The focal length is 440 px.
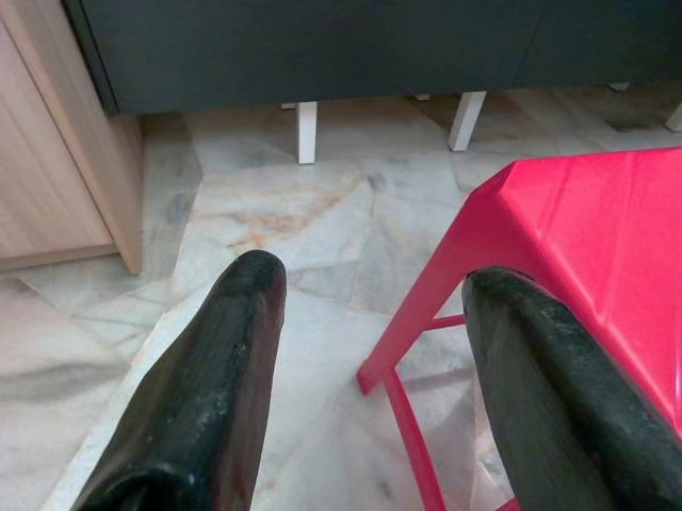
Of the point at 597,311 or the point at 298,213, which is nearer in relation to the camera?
the point at 597,311

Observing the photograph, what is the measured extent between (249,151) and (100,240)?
440 mm

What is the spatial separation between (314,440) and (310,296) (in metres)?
0.25

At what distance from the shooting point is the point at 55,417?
0.63 metres

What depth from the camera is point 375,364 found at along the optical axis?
2.058 feet

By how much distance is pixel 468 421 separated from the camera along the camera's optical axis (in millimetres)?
674

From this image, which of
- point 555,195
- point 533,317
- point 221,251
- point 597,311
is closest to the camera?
point 533,317

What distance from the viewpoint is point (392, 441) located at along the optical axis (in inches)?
25.44

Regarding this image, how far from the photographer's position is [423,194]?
3.286 feet

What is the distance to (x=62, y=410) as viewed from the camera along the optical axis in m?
0.63

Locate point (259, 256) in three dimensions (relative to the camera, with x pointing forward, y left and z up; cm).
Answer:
(9.7, 1.8, 0.0)

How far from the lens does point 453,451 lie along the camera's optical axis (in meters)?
0.64

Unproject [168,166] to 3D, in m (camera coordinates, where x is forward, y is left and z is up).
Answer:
(0.975, 0.390, 0.203)

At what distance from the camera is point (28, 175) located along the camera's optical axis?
0.57 metres

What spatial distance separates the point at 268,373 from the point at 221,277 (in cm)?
2.2

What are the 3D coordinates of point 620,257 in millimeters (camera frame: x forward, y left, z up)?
(291, -189, 0)

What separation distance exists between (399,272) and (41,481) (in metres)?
0.64

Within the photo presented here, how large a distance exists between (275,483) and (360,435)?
13.8cm

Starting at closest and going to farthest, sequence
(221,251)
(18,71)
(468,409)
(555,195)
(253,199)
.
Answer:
(555,195) < (18,71) < (468,409) < (221,251) < (253,199)

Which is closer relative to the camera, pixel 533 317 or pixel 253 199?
pixel 533 317

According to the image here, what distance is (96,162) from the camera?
2.060 ft

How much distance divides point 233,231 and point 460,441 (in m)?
0.56

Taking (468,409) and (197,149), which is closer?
(468,409)
